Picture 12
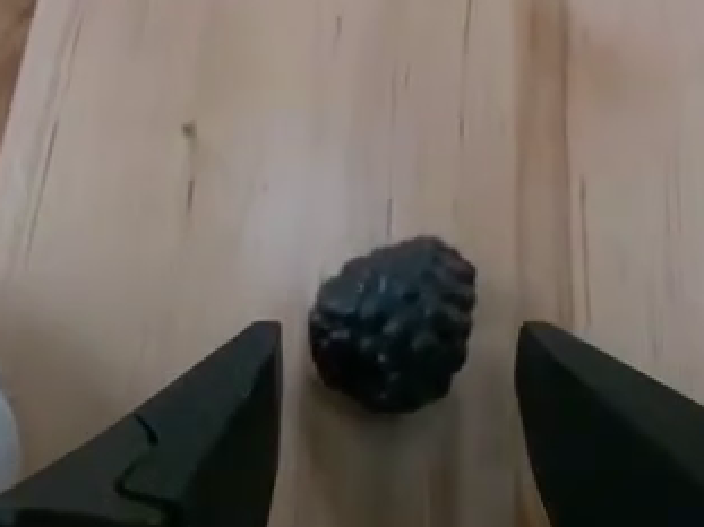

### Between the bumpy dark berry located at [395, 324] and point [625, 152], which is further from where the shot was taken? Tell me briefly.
Point [625, 152], I'd say.

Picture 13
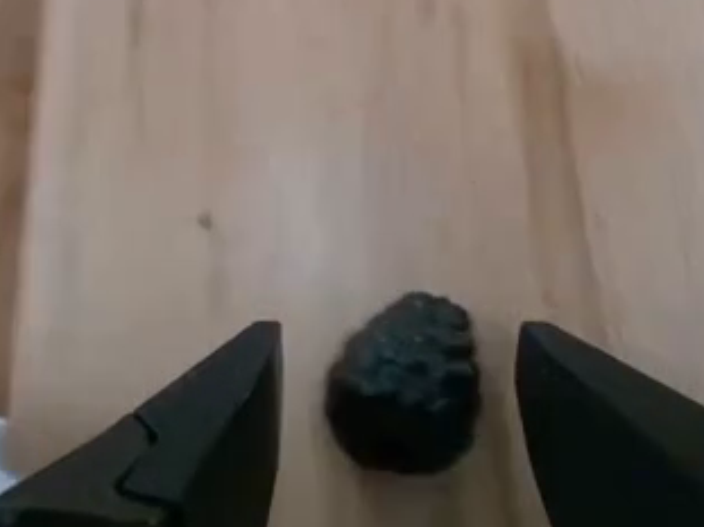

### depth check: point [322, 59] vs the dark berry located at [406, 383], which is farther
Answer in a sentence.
Point [322, 59] is more distant.

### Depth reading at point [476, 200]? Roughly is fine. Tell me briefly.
Estimated at 134mm.

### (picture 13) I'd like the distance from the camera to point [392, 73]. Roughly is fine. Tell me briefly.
Close to 140mm.

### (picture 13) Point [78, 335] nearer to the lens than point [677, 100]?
Yes.

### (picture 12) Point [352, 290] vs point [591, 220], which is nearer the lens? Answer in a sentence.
Point [352, 290] is nearer the lens.

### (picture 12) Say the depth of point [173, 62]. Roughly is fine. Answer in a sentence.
Its depth is about 130mm.

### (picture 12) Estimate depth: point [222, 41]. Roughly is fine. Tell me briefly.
Roughly 133mm from the viewpoint.

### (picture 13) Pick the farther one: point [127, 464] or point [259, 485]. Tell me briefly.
Probably point [259, 485].

